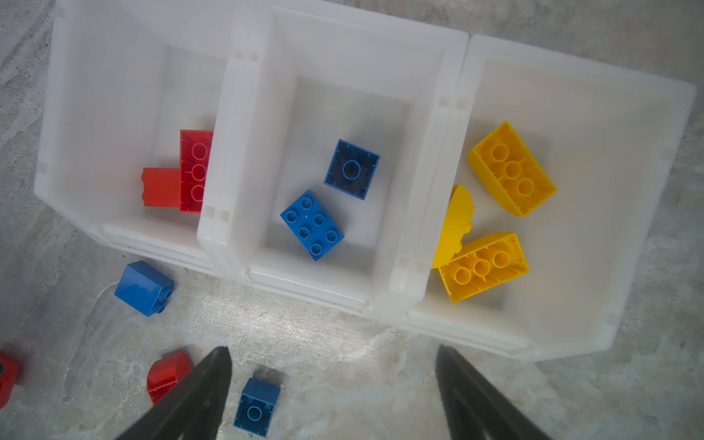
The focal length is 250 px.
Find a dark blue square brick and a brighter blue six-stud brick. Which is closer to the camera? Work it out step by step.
Dark blue square brick: at (352, 169), depth ≈ 18.3 cm
Brighter blue six-stud brick: at (312, 225), depth ≈ 20.5 cm
Comparison: 18.3 < 20.5
Answer: dark blue square brick
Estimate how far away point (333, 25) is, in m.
0.142
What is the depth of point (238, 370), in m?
0.241
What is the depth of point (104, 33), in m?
0.168
